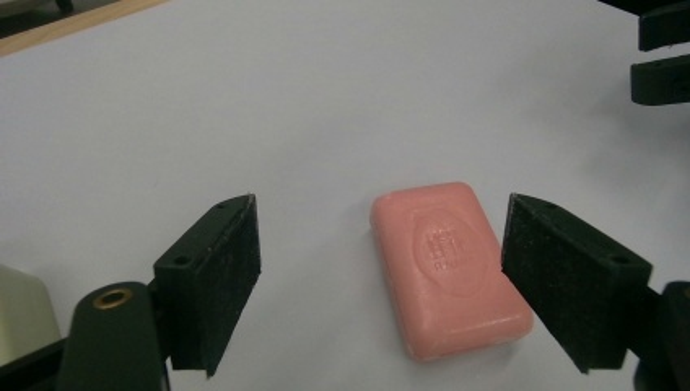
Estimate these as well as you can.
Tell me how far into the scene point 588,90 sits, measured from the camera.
Point 588,90 sits about 25.8 centimetres away.

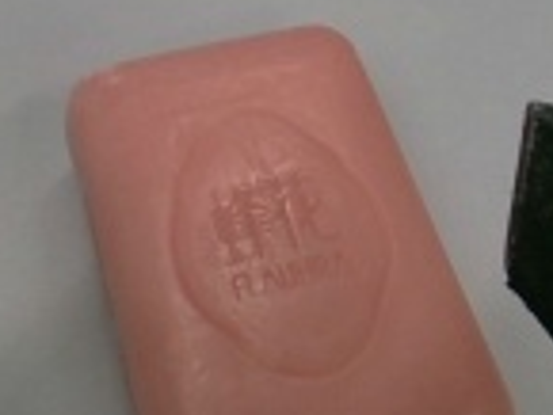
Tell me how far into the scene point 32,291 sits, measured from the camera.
Point 32,291 sits about 14.5 centimetres away.

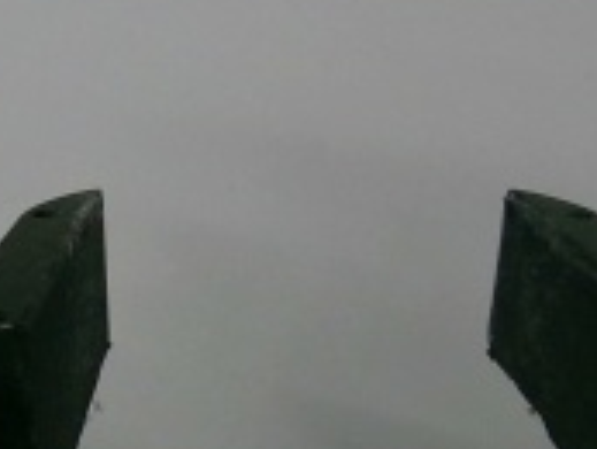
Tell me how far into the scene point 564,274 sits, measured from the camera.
Point 564,274 sits about 8.7 centimetres away.

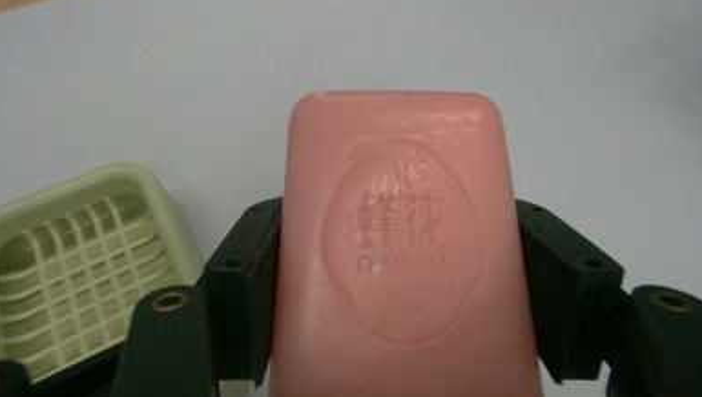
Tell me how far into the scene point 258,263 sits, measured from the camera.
Point 258,263 sits about 6.8 centimetres away.

